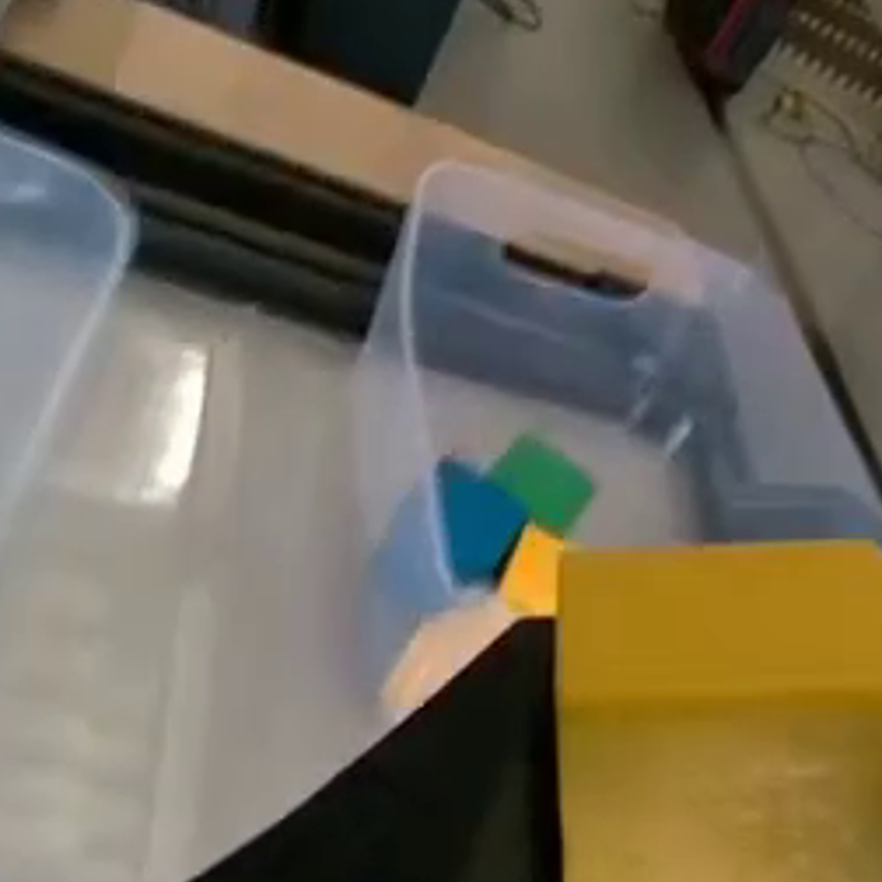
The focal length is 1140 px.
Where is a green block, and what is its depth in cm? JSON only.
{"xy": [537, 474], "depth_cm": 34.5}
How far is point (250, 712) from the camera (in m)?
0.286
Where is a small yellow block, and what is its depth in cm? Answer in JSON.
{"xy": [530, 579], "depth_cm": 30.9}
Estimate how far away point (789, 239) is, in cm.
292.2
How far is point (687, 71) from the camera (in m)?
3.405
